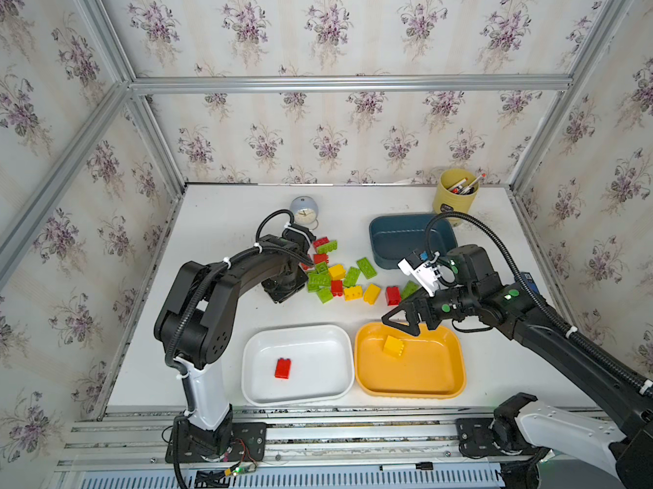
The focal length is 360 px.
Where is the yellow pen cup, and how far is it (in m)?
(456, 188), 1.098 m
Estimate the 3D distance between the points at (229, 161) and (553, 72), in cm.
102.2
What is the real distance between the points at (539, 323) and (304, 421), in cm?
53.7
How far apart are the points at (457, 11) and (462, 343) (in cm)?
83.2
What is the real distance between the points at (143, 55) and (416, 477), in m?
1.210
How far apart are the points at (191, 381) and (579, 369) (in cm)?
55.3
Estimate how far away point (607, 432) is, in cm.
49.9
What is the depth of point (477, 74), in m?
1.006
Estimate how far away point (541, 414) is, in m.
0.614
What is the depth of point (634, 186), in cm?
82.5
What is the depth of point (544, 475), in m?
0.713
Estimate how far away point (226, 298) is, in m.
0.502
